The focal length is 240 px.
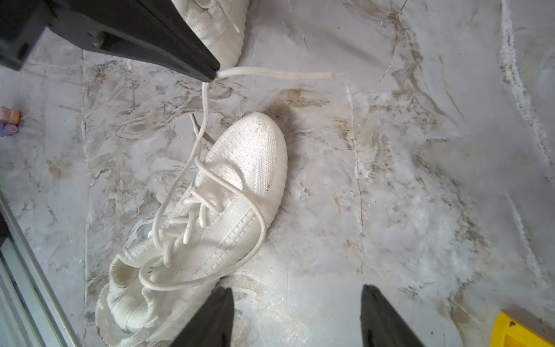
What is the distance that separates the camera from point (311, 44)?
25.6 centimetres

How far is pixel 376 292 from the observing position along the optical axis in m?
0.09

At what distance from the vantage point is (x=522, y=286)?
0.580ft

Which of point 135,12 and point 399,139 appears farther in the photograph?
point 399,139

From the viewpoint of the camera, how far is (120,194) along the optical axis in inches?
13.17

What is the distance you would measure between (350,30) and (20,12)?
23.9cm

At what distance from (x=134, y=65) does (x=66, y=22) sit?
10.42 inches

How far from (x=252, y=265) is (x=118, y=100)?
283 mm

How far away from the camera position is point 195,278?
9.02 inches

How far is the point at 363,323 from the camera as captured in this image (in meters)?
0.09

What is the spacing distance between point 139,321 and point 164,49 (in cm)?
20.0

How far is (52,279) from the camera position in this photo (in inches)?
14.32

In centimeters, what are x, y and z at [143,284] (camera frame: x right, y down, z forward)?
(-10.4, 8.1, 20.7)

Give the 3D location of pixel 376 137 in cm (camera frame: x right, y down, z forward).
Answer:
(9.5, -3.2, 22.4)

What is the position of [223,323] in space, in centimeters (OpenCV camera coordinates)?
(-1.8, 4.8, 9.0)

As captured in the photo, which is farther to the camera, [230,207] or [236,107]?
[236,107]

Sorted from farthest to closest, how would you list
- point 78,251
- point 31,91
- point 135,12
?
point 31,91, point 78,251, point 135,12

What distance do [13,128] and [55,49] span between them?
13.6cm

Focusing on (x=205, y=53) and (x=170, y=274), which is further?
(x=170, y=274)

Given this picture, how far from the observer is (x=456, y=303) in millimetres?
191

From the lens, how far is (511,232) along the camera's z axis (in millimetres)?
181

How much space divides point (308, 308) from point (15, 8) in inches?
10.12

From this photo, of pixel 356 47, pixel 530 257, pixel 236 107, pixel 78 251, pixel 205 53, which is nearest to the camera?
pixel 205 53
